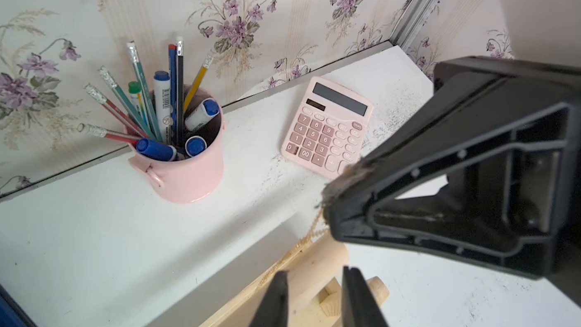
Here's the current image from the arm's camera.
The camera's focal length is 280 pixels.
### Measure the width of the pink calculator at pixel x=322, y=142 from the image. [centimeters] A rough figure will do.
12 centimeters

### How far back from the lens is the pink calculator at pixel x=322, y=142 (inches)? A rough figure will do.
17 inches

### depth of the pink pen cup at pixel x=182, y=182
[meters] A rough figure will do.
0.31 meters

